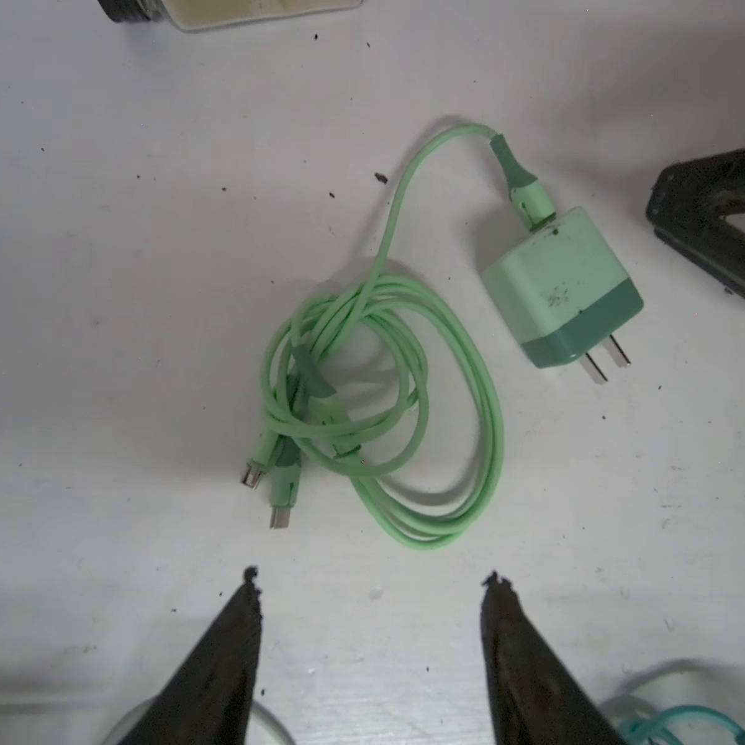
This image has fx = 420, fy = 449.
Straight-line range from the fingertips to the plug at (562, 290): twelve centimetres.
